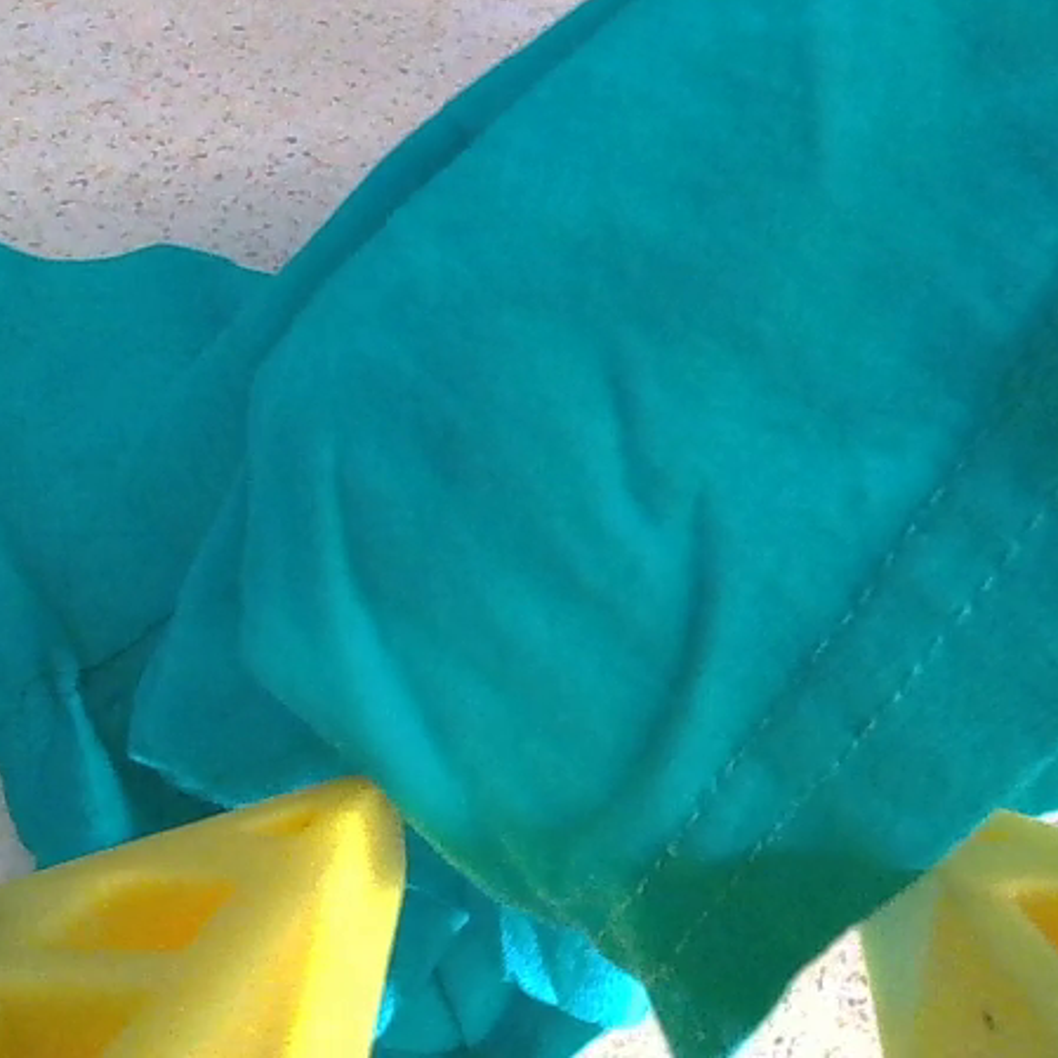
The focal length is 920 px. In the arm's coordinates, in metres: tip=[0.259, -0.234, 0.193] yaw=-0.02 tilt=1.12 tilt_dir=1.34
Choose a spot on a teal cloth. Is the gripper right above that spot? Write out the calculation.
Teal cloth: pixel (967, 455)
Going straight down, the gripper lands at: (358, 993)
Offset right in the picture ≈ 0.007 m
Offset up in the picture ≈ 0.017 m
Picture right, in the arm's axes = (cos(yaw), sin(yaw)) = (cos(-0.02), sin(-0.02)) = (1.000, -0.020)
Picture up, in the arm's axes = (-sin(yaw), cos(yaw)) = (0.020, 1.000)
Move = offset right × picture right + offset up × picture up = 0.007 × (1.000, -0.020) + 0.017 × (0.020, 1.000) = (0.007, 0.017) m
New position = tip + move = (0.259, -0.234) + (0.007, 0.017) = (0.266, -0.217) m
Length of the move = √(0.007² + 0.017²) = 0.018 m
Lined up (within 0.02 m)? 0.018 < 0.02, so yes
